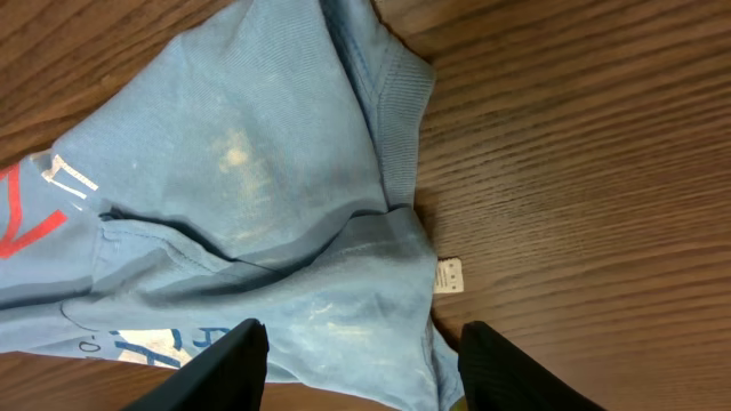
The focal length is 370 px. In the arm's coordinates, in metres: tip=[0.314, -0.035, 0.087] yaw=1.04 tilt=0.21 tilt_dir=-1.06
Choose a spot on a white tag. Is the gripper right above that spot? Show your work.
White tag: pixel (448, 281)
Where the gripper would land: (385, 163)
Offset right in the image ≈ 0.038 m
Offset up in the image ≈ -0.071 m
Image right, in the arm's axes = (cos(yaw), sin(yaw)) = (cos(1.04), sin(1.04)) = (0.506, 0.862)
Image up, in the arm's axes = (-sin(yaw), cos(yaw)) = (-0.862, 0.506)
Move = offset right × image right + offset up × image up = 0.038 × (0.506, 0.862) + (-0.071) × (-0.862, 0.506) = (0.080, -0.003) m
New position = tip + move = (0.314, -0.035) + (0.080, -0.003) = (0.394, -0.038) m
Length of the move = √(0.080² + (-0.003)²) = 0.080 m
Lined up (within 0.02 m)? 0.080 ≥ 0.02, so no
